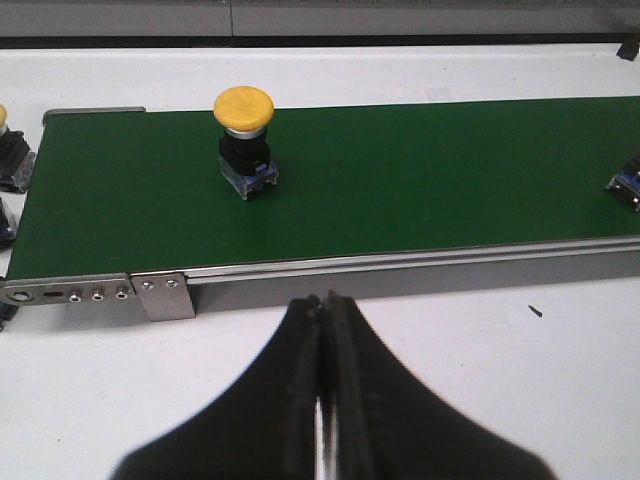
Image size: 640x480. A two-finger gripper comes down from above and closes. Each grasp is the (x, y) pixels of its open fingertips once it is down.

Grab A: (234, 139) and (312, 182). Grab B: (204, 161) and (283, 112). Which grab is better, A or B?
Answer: B

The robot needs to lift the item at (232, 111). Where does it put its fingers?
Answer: [[200, 139], [290, 135]]

